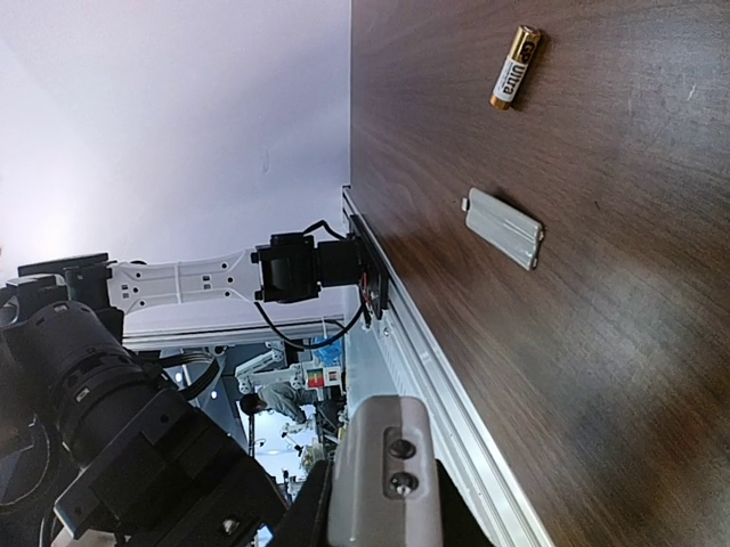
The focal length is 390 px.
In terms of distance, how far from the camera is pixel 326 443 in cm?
341.8

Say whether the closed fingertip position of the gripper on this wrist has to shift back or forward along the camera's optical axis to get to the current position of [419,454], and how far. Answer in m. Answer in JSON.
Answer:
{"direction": "back", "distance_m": 0.023}

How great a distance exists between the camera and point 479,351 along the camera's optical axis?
9.02 inches

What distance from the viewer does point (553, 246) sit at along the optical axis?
0.152 meters

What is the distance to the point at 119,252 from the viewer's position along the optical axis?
64.0cm

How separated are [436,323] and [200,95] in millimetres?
534

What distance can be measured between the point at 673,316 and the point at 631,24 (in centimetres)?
9.5

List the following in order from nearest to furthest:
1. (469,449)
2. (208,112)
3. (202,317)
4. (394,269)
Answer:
(469,449) → (394,269) → (208,112) → (202,317)

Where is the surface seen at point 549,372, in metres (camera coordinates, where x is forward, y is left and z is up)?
(0.160, -0.082, -0.046)

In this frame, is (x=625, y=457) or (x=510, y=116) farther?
(x=510, y=116)

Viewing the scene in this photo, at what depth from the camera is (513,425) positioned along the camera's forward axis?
192 mm

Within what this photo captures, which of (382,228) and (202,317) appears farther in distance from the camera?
(202,317)

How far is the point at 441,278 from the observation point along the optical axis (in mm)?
284

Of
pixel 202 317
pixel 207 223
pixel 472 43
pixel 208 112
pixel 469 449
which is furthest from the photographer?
pixel 202 317

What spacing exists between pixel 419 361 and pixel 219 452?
262 mm

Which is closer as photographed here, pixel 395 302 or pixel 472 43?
pixel 472 43

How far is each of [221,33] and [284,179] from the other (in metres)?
0.279

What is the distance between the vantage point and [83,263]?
1.211 feet

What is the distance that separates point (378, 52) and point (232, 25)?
307mm

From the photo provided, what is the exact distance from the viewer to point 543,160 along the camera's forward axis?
151 mm

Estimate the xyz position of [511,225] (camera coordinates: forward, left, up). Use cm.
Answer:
(17.5, -6.7, 2.2)

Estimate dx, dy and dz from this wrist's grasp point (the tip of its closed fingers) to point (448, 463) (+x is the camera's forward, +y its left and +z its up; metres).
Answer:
(0.184, -0.061, -0.097)

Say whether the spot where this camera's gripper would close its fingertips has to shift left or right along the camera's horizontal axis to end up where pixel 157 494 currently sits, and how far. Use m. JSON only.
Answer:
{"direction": "left", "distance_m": 0.069}

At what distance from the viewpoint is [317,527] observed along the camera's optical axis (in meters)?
0.063

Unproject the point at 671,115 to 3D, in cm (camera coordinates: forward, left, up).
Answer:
(8.4, -8.9, 4.6)

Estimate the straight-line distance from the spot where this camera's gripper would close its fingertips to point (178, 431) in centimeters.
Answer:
6.3

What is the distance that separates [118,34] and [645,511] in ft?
2.637
